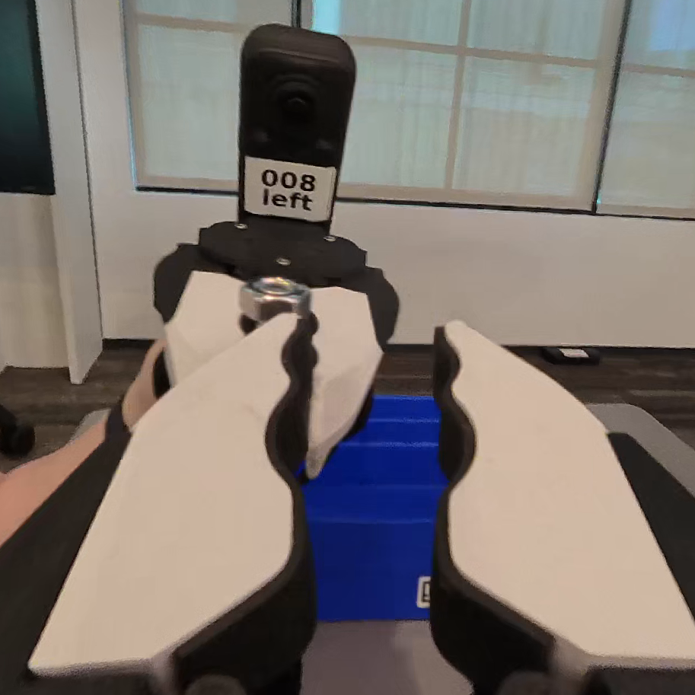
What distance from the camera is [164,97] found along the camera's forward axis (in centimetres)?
277.1

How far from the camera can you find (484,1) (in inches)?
108.90

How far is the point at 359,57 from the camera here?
2.794 metres

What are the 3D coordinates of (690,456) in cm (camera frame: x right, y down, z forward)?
(43.4, 13.6, 74.5)

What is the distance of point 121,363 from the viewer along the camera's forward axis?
2867 millimetres

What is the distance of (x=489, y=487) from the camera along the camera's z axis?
0.274ft

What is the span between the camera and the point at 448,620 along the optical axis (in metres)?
0.073

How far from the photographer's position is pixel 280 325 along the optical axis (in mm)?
125

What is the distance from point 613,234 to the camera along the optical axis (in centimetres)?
308.8

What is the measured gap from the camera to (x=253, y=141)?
26.1 cm
